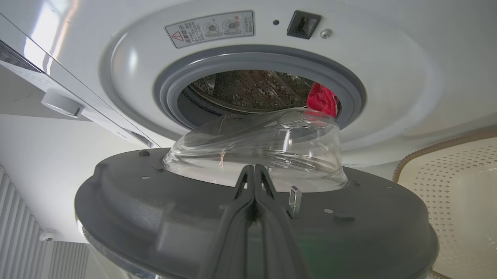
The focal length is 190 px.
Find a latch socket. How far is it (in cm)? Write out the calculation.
Location: (304, 24)
Edges: (290, 22), (316, 28)
Apparent size = sqrt((316 - 290)**2 + (28 - 22)**2) = 27 px
Physical size ~ 2.3 cm
Distance = focal length * physical size / apparent size = 190 * 2.3 / 27 = 16.2 cm
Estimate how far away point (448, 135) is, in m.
0.315
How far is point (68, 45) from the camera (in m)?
0.176
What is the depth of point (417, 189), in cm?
38.2
